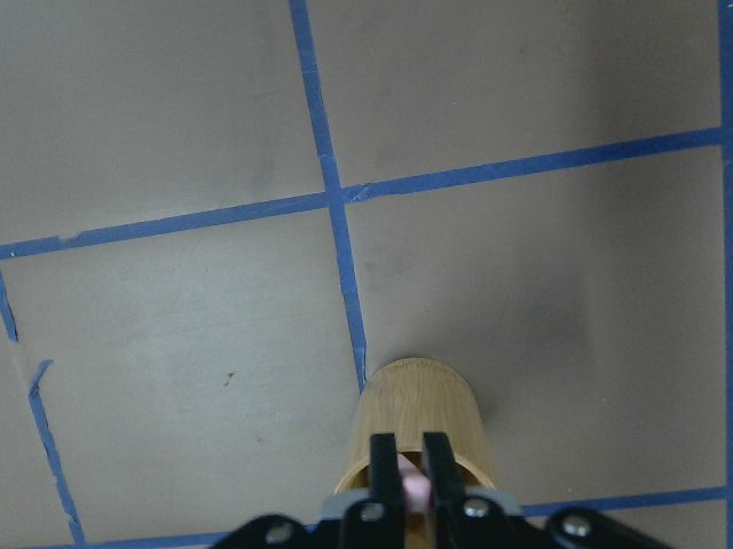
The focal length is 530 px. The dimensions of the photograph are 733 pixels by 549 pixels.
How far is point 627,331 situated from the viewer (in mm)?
341

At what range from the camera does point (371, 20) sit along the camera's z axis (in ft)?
1.016

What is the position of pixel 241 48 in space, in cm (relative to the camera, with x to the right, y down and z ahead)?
(-8.0, -13.5, 31.9)

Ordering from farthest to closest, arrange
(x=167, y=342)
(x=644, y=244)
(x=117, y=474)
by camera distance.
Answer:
(x=117, y=474) > (x=167, y=342) > (x=644, y=244)

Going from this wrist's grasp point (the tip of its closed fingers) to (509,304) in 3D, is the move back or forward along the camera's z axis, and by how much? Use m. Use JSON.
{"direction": "forward", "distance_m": 0.183}

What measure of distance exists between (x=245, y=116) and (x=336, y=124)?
5.7 cm

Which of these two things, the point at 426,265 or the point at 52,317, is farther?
the point at 52,317

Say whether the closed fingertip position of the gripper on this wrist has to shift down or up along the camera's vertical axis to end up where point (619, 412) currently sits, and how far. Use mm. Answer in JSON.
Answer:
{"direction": "down", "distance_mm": 35}

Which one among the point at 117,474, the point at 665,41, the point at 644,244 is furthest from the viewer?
the point at 117,474

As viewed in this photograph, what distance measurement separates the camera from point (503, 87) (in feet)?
1.025

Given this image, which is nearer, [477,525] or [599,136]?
[477,525]

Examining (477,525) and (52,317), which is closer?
(477,525)

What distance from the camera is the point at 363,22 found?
1.018 ft

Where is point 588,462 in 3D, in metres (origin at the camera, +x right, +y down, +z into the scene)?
(0.148, 0.132, 0.364)

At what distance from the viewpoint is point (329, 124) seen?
32.6 cm

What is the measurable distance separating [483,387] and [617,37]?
0.229 metres

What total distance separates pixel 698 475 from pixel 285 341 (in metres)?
0.296

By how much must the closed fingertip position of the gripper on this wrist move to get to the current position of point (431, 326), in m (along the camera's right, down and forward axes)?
(0.028, -0.023, 0.191)

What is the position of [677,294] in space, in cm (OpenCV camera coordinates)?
(19.2, 1.5, 33.3)

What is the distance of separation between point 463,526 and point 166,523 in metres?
0.373

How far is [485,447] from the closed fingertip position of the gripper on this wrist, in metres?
0.134

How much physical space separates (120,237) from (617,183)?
32.0cm

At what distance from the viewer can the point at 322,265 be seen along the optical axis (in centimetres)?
34.7

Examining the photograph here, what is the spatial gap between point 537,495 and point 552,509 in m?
0.015

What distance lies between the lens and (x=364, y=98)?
321 mm

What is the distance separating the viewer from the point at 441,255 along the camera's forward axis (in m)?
0.339

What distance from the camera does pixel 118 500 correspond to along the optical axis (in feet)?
1.321
